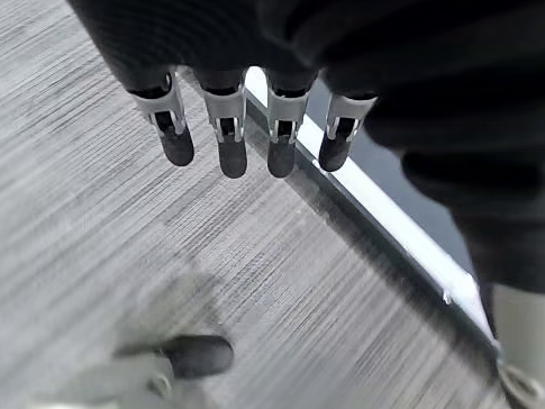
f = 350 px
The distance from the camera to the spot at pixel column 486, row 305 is 8.4cm.
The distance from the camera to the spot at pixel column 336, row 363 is 55.7cm.
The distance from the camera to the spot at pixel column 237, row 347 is 54.5cm.
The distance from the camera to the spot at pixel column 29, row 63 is 65.0cm.
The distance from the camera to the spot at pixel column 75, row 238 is 56.2cm.
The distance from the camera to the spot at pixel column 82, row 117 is 62.6cm.
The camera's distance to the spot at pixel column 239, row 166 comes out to 19.1cm.
